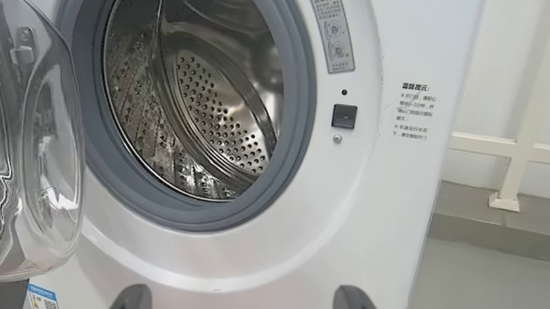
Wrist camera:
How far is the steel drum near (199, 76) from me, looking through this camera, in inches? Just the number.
37.6

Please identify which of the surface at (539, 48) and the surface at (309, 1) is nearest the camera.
surface at (309, 1)

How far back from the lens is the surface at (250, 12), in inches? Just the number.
33.5

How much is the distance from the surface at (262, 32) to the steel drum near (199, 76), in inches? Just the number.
6.6

